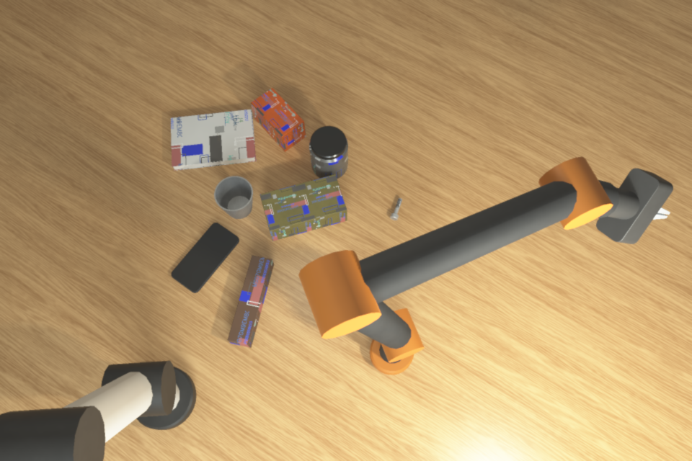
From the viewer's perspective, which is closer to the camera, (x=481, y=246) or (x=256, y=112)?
(x=481, y=246)

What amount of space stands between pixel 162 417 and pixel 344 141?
2.280ft

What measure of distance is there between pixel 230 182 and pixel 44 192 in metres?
0.458

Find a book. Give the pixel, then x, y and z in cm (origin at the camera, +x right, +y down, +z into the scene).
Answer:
(213, 140), at (-32.2, -21.9, 144.4)

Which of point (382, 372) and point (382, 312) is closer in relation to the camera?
point (382, 312)

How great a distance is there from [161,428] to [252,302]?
0.308 meters

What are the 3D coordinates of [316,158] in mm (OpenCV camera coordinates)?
(-67, -163, 1339)

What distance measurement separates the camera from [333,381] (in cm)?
125.8

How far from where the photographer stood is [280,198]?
4.391 feet

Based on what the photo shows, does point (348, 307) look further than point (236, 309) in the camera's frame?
No

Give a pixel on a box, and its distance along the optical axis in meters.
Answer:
(278,119), 1.402 meters

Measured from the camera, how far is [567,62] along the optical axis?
5.080ft

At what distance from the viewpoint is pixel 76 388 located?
125.3cm

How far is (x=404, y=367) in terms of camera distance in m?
1.234

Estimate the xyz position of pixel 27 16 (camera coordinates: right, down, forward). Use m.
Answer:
(-0.859, -0.578, 1.604)

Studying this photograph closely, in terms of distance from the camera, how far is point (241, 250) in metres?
1.364

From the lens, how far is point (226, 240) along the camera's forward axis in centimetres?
136.3

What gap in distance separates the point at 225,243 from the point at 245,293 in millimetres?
140

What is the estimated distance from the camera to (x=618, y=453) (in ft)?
3.956
